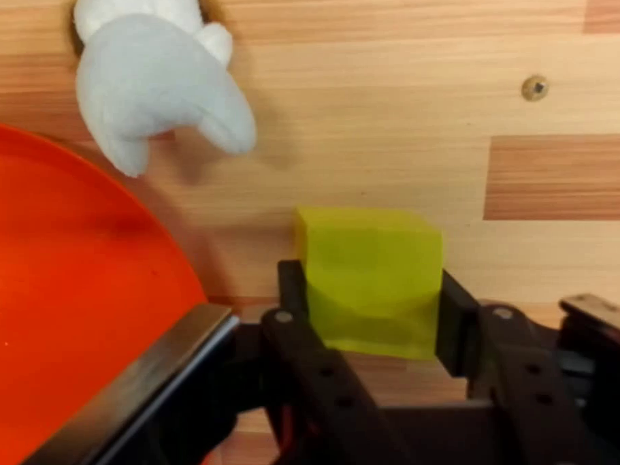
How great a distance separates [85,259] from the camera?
199 mm

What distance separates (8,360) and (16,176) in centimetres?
8.3

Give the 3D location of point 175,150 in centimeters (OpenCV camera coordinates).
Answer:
(-5.2, -3.2, 19.1)

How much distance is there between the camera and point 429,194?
0.192 m

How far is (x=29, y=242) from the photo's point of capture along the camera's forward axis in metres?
0.200

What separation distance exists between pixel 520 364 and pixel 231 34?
0.470 ft

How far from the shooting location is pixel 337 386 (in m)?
0.091

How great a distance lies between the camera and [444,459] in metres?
0.083

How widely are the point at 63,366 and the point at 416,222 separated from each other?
0.532 ft

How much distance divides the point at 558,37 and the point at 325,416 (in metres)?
0.157

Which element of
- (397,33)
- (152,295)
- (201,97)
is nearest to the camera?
(201,97)

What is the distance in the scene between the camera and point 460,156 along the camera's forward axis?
18.8cm

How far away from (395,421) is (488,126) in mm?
128

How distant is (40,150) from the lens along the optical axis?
185mm

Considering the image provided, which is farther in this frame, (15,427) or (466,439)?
(15,427)

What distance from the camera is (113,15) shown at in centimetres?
15.6

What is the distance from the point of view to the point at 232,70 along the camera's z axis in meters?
0.183

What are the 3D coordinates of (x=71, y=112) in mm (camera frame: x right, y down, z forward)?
(-91, -46, 187)

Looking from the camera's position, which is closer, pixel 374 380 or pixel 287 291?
pixel 287 291

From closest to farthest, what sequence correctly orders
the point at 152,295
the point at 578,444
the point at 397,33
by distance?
the point at 578,444, the point at 397,33, the point at 152,295

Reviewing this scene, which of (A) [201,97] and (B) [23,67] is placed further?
(B) [23,67]

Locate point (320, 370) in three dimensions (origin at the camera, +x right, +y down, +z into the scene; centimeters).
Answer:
(0.2, 2.6, 9.5)

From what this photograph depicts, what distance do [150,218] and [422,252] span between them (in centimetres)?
10.2
